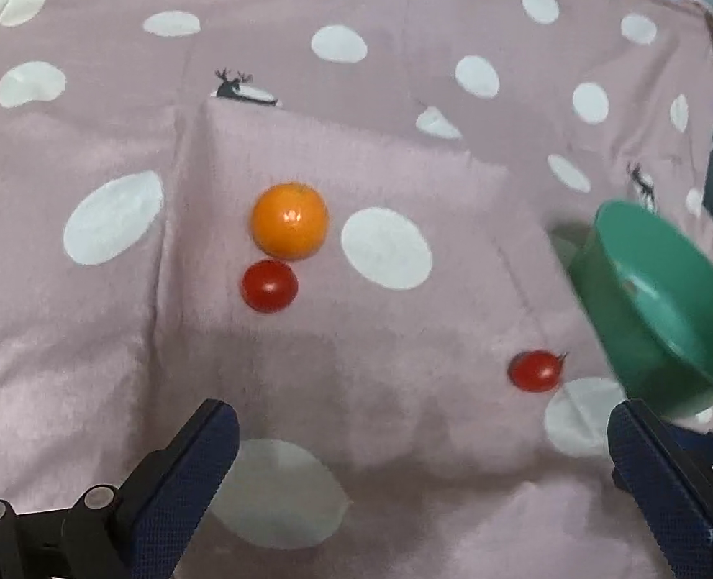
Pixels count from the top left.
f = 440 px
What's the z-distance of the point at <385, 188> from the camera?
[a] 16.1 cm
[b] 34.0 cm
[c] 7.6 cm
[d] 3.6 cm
[b] 34.0 cm
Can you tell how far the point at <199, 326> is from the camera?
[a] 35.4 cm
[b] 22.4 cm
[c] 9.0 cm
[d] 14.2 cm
[b] 22.4 cm
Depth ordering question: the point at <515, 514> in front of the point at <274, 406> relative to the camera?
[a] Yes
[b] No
[a] Yes
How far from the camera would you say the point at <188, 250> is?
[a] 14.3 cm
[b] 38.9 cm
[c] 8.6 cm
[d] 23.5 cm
[d] 23.5 cm
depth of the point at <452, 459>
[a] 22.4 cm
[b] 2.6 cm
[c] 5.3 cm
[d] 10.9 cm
[a] 22.4 cm
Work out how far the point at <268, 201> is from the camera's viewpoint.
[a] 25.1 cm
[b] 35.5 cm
[a] 25.1 cm
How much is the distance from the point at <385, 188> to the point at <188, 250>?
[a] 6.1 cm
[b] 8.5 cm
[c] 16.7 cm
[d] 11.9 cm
[c] 16.7 cm
